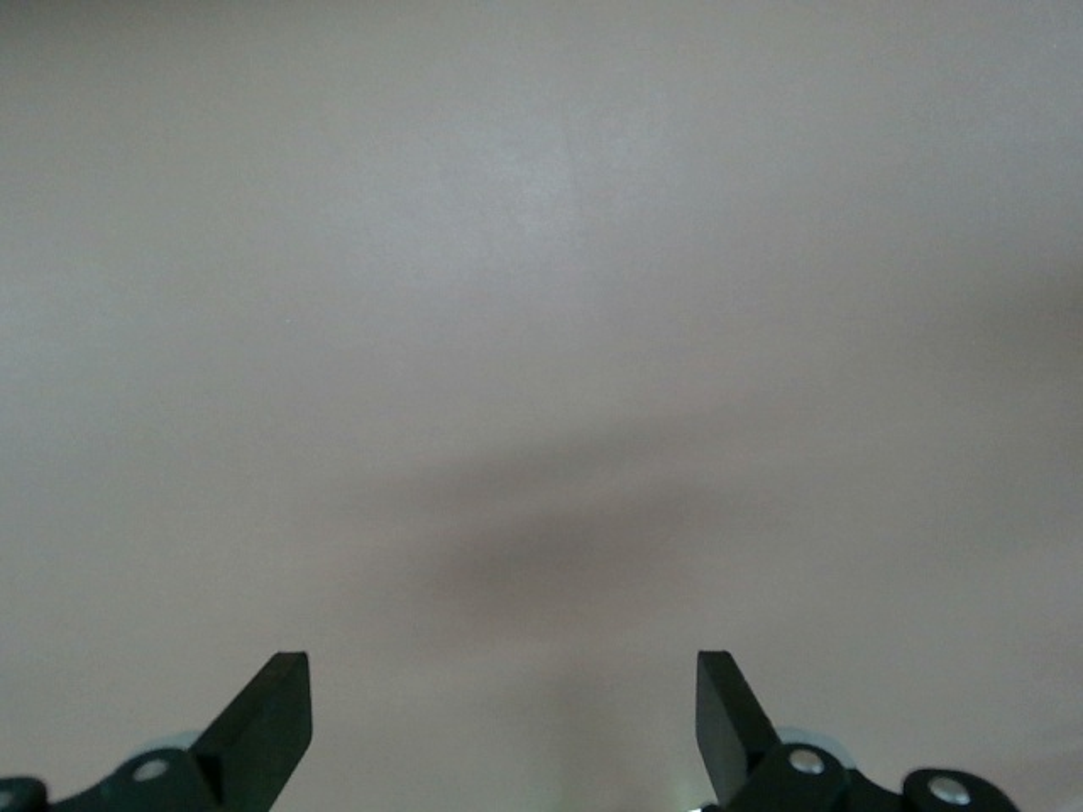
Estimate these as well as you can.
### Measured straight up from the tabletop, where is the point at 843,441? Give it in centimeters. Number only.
0.0

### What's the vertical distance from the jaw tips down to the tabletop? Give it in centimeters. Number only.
43.3

